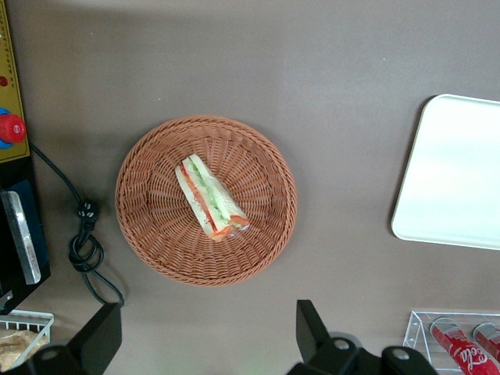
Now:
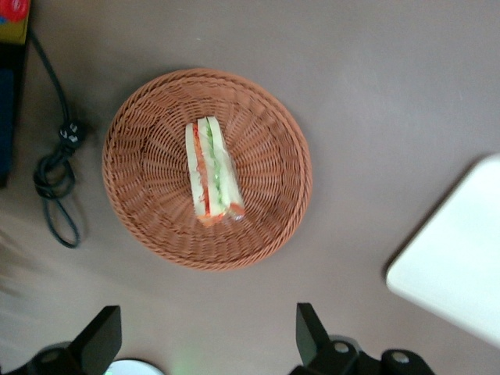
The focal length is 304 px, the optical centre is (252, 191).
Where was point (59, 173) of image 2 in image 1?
[89, 248]
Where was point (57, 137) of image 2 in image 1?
[77, 219]
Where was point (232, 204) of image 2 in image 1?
[232, 216]
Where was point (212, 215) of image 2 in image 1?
[219, 231]
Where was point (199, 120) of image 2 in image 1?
[183, 161]
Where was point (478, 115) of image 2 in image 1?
[405, 68]
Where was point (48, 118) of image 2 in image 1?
[65, 206]
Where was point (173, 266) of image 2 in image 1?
[209, 291]
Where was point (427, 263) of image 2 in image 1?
[422, 205]
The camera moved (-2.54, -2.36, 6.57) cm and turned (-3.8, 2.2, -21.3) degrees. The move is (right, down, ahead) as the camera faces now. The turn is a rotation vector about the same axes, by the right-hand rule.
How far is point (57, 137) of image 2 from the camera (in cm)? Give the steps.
Match in image 1: (77, 219)
Lens distortion: small
Without the rotation = (77, 219) rotated by (3.8, -2.2, 21.3) degrees = (66, 130)
Disparity in x = 66 - 57 = 9 px, too small to triangulate
Estimated depth ≈ 46.5 cm
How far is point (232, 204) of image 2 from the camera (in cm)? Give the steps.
Match in image 1: (232, 216)
Lens distortion: small
Without the rotation = (232, 216) rotated by (3.8, -2.2, 21.3) degrees = (217, 185)
Disparity in y = 185 - 204 = -19 px
Pixels from centre = 185 - 191 = -6 px
Depth = (focal length * move down - pixels from centre * move ahead) / disparity = (304 * (-2.36) - (-6) * 6.57) / (-19) = (-717.44 - (-39.42)) / (-19) = -678.02 / (-19) = 35.7 cm
